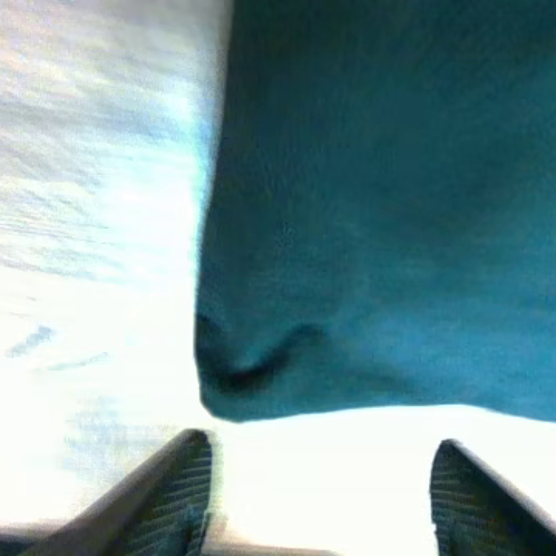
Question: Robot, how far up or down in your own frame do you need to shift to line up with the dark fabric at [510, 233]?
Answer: 1.6 cm up relative to the gripper axis.

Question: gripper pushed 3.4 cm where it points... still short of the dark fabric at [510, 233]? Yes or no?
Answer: yes

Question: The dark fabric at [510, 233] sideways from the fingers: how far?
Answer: Close to 5.9 cm right.

